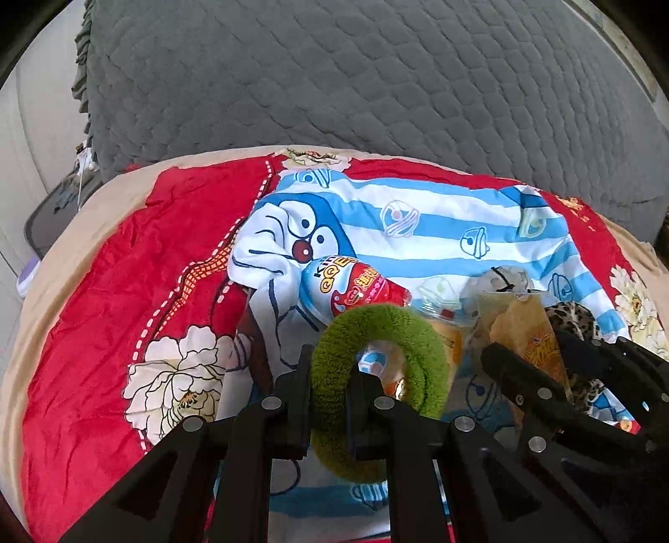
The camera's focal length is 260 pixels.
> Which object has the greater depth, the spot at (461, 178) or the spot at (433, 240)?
The spot at (461, 178)
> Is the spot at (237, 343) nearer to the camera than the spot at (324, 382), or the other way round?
The spot at (324, 382)
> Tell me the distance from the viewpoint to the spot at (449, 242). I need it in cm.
22.4cm
